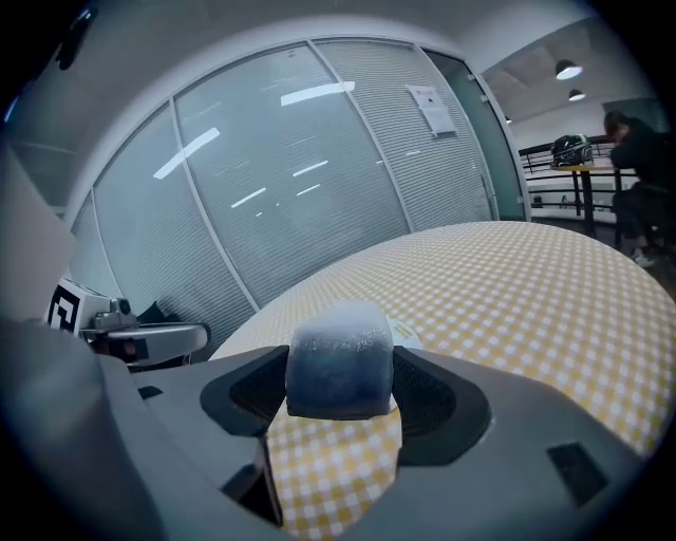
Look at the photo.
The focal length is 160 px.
How far is the spot at pixel (425,190) to the small blue-grey block at (341,357)? No need to be exact.
Close to 1171 millimeters.
How far is the spot at pixel (362,284) to the spot at pixel (273,156)? No need to be exact.
Close to 844 millimeters.
How far is the spot at pixel (227,340) to the spot at pixel (313,386)? No need to be exact.
Close to 565 millimeters.
